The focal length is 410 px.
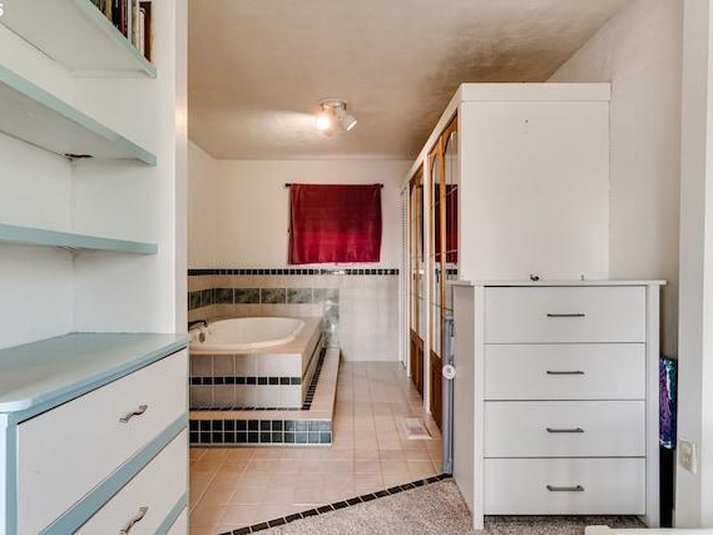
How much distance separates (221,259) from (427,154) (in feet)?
8.56

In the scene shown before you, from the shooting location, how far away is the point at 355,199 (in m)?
4.46

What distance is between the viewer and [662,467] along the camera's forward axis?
64.2 inches

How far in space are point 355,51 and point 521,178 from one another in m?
1.11

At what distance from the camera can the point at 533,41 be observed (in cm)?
216

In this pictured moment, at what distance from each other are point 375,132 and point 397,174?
101 cm

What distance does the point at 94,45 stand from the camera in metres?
1.24

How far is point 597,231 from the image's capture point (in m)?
2.06

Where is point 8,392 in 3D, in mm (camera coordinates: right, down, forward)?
(-613, 221, 713)

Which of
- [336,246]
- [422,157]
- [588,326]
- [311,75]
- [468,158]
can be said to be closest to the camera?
[588,326]

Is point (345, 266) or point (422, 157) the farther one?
point (345, 266)

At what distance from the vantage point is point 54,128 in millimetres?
1089

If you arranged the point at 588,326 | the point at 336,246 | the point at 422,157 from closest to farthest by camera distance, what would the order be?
the point at 588,326
the point at 422,157
the point at 336,246

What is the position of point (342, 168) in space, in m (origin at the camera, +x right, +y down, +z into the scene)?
(-0.15, -1.08, 4.50)

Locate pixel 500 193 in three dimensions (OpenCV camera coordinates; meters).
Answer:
(0.71, -0.36, 2.05)

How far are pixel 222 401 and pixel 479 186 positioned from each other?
1.95m

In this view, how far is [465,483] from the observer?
1.76 metres

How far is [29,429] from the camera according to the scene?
69cm

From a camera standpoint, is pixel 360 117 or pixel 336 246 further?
pixel 336 246

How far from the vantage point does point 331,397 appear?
275 centimetres

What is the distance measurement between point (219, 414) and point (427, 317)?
1570 mm

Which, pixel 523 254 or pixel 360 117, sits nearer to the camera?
pixel 523 254

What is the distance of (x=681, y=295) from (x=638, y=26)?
119cm
